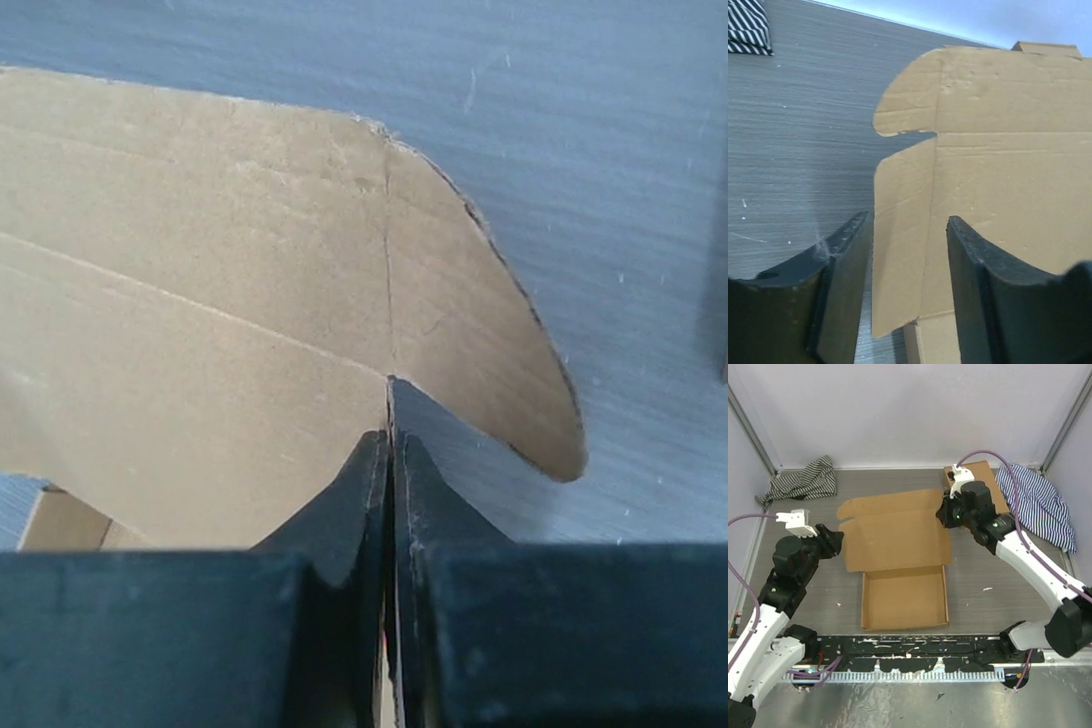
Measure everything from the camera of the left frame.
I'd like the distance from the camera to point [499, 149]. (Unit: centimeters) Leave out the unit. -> 38.7
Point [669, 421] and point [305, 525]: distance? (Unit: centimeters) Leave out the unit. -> 30.0
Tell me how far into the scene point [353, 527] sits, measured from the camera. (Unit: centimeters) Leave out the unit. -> 8.7
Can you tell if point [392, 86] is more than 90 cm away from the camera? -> No
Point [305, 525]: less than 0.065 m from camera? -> No
